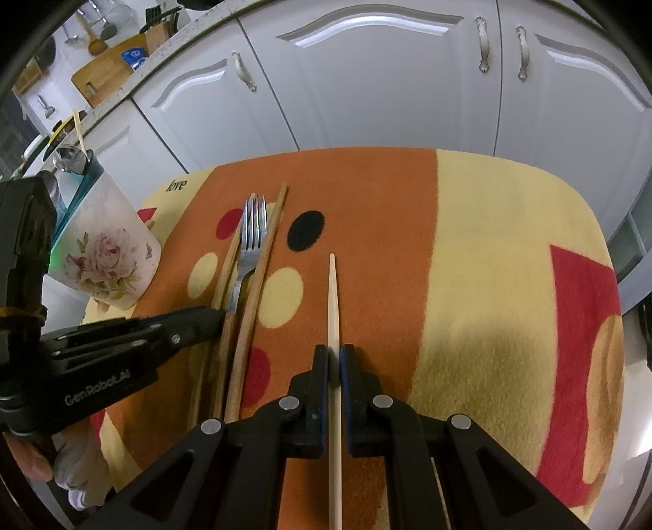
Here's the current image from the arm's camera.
- Camera distance of the pale chopstick located at [333, 294]?
- 5.6 inches.
- Looking at this photo, what's the depth of the fork located at [251, 241]?
- 7.2 inches.
- Please give distance of the pale chopstick located at [333, 294] from the fork located at [251, 241].
- 3.3 inches.
- Distance between pixel [247, 349] and pixel [344, 80] please
- 18.7 inches.
- Camera-to-pixel [203, 159] range?
- 25.1 inches.
- How far away from the viewer does pixel [411, 167] sit?
- 7.0 inches.
- Say which is more distant from the camera: pixel [247, 349] or pixel [437, 391].
- Pixel [247, 349].
- between pixel [379, 429] and pixel [327, 272] which is further from camera
- Pixel [327, 272].
